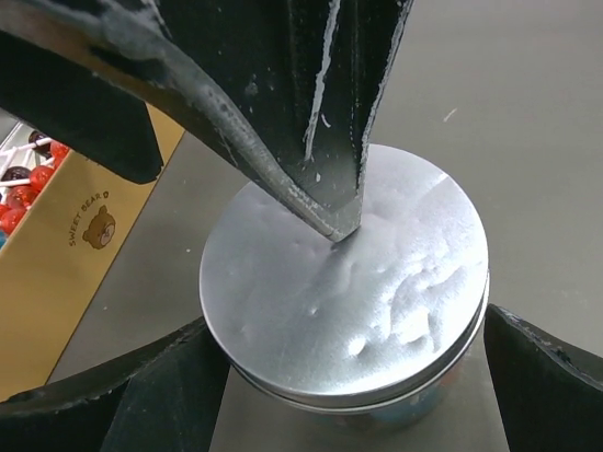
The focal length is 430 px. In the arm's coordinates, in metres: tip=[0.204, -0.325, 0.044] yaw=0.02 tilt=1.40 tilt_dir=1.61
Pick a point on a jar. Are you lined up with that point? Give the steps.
Jar: pixel (354, 328)
Going straight down, the gripper lands at: (357, 318)
Error right in the image ≈ 0.007 m
Error up in the image ≈ -0.021 m
Image right, in the arm's axes = (cos(yaw), sin(yaw)) = (cos(0.02), sin(0.02)) = (1.000, 0.020)
Image up, in the arm's axes = (-sin(yaw), cos(yaw)) = (-0.020, 1.000)
Move = error right · image right + error up · image up = 0.007 · (1.000, 0.020) + (-0.021) · (-0.020, 1.000) = (0.007, -0.021) m
Target = tip + move = (0.204, -0.325) + (0.007, -0.021) = (0.211, -0.346) m
Distance to move = √(0.007² + (-0.021)²) = 0.022 m
Lined up (within 0.02 m)? 0.022 ≥ 0.02, so no
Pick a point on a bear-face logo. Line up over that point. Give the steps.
Bear-face logo: pixel (99, 234)
Going straight down, the gripper lands at: (357, 318)
Error right in the image ≈ -0.124 m
Error up in the image ≈ 0.053 m
Image right, in the arm's axes = (cos(yaw), sin(yaw)) = (cos(0.02), sin(0.02)) = (1.000, 0.020)
Image up, in the arm's axes = (-sin(yaw), cos(yaw)) = (-0.020, 1.000)
Move = error right · image right + error up · image up = -0.124 · (1.000, 0.020) + 0.053 · (-0.020, 1.000) = (-0.125, 0.051) m
Target = tip + move = (0.204, -0.325) + (-0.125, 0.051) = (0.079, -0.274) m
Distance to move = √((-0.125)² + 0.051²) = 0.135 m
Lined up already (within 0.02 m)? 0.135 ≥ 0.02, so no
